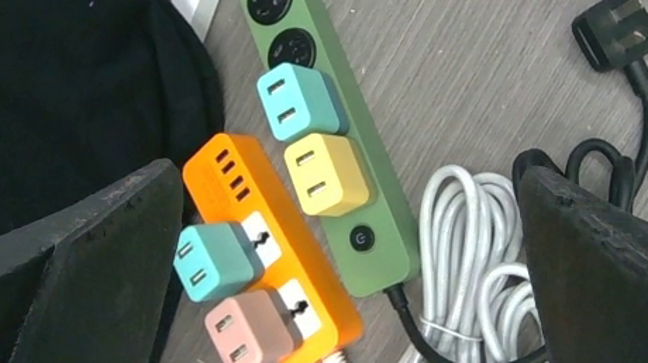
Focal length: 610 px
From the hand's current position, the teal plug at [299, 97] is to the left.
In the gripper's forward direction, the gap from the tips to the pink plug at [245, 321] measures 4 centimeters.
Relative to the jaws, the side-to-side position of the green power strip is 1 centimeter right.
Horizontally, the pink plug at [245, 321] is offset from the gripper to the left.
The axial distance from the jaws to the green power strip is 9 centimeters.
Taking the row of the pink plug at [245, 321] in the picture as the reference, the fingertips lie above it.
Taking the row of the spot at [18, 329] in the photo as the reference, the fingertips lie above it.
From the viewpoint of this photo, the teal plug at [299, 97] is 33 centimeters away.
